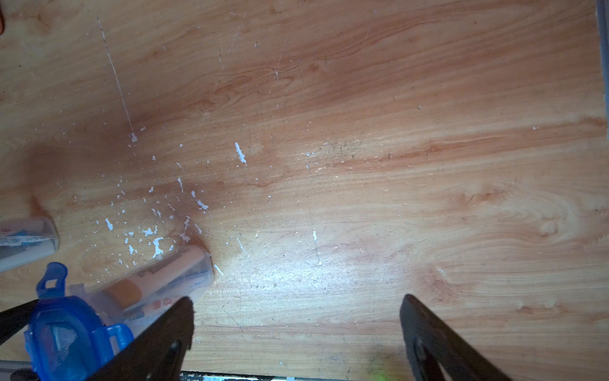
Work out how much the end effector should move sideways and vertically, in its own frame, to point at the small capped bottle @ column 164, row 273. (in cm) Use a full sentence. Aligning the claw with the small capped bottle @ column 164, row 273 in the end effector's frame takes 14.9 centimetres to the left and 9.9 centimetres down.
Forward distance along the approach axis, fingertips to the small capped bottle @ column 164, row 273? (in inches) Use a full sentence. The along-axis distance from the fingertips to the small capped bottle @ column 164, row 273 works out to 4.2 inches.
